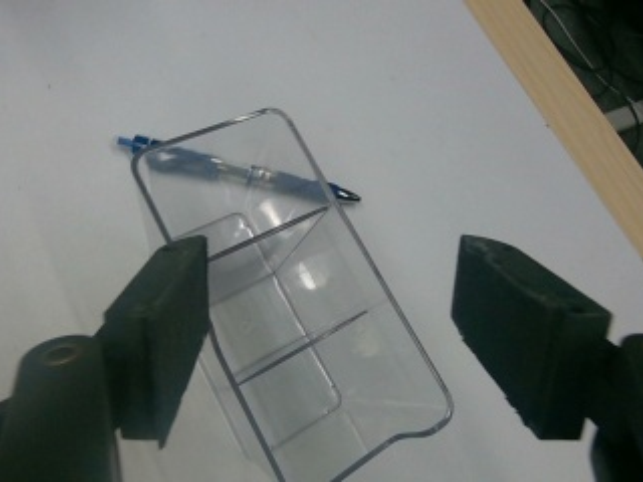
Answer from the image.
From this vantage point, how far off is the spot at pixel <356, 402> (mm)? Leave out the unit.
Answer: 242
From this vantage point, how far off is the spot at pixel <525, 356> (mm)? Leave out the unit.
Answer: 77
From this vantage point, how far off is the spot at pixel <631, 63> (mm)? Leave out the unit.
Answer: 1584
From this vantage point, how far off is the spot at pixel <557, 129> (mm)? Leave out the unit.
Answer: 395
